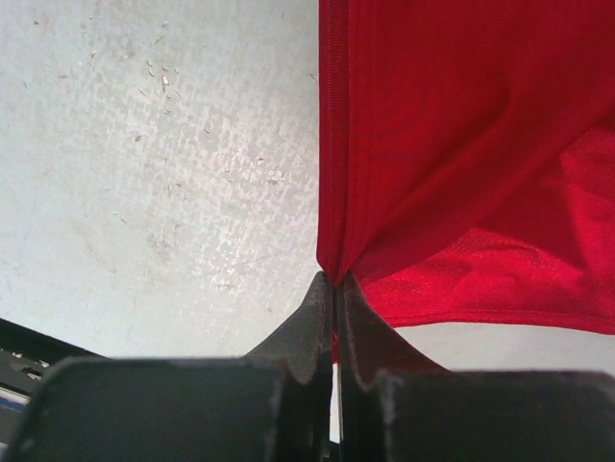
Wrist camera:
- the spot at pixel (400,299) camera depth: 199 mm
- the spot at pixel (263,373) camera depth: 33 mm
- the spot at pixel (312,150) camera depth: 174 mm
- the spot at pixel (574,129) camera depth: 149 mm
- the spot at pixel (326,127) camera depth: 163 mm
